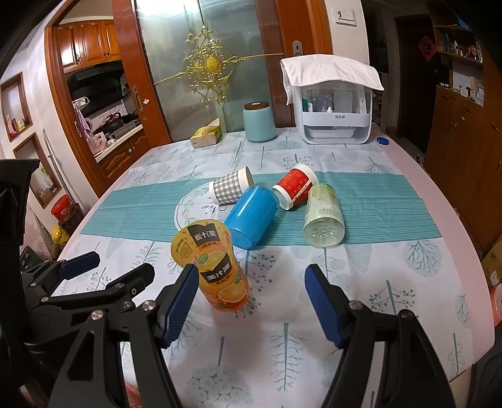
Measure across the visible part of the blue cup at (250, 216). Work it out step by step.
True size ≈ 6.5 cm
Edge pixels: (233, 206), (267, 227)
Size in pixels = √((267 − 233)² + (227 − 206)²) = 40 px
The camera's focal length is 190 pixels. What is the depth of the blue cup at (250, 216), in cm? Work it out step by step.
Distance = focal length × true size / size in pixels = 190 × 6.5 / 40 = 30.9 cm
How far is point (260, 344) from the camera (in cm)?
20.6
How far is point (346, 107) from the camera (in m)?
0.489
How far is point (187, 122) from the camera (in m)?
0.811
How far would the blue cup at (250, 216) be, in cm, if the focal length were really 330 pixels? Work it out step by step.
Distance = focal length × true size / size in pixels = 330 × 6.5 / 40 = 53.6 cm
